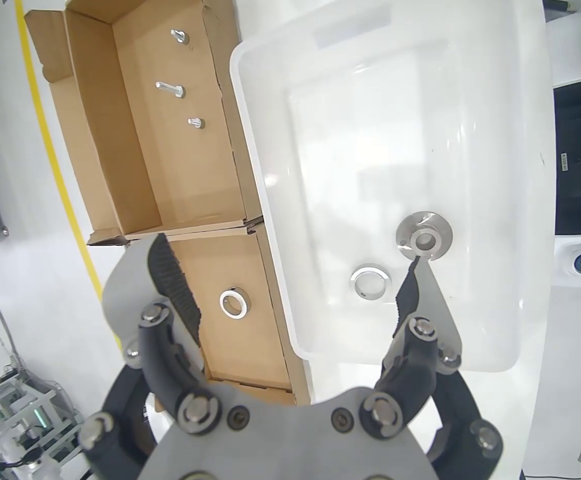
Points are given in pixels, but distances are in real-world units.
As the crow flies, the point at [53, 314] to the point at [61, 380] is 102.5 centimeters.
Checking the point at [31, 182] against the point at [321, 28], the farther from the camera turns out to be the point at [31, 182].
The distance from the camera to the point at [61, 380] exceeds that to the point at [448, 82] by 223.9 centimeters.
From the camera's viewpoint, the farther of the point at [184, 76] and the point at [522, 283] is the point at [184, 76].
